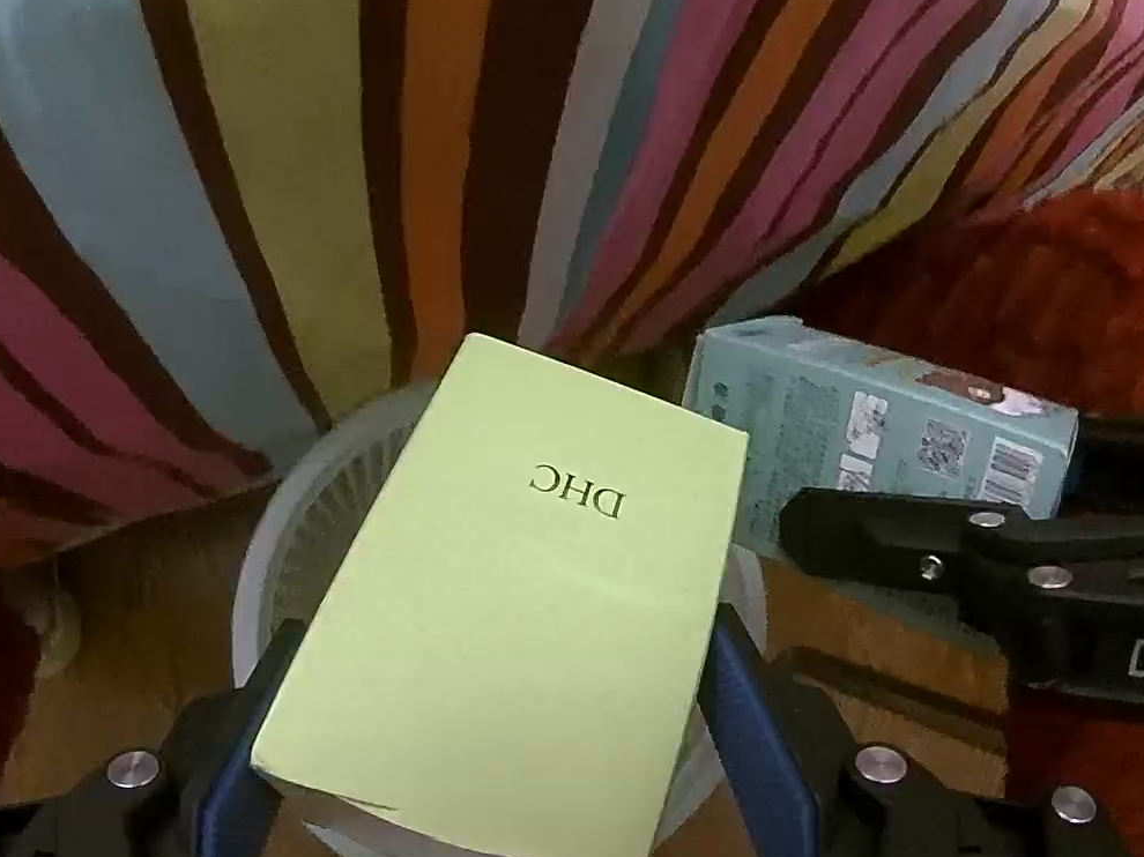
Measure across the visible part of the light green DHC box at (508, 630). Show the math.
True size: about 5.6 cm
Edges: (345, 554), (702, 721)
Size in pixels = sqrt((702 - 345)^2 + (721 - 554)^2) = 394 px
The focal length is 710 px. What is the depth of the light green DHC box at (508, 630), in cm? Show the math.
Depth = focal length * true size / size in pixels = 710 * 5.6 / 394 = 10.1 cm
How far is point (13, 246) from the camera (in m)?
0.114
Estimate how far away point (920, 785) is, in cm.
6.7
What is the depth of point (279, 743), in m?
0.081
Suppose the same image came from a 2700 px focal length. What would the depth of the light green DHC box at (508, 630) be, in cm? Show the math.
Depth = focal length * true size / size in pixels = 2700 * 5.6 / 394 = 38.4 cm
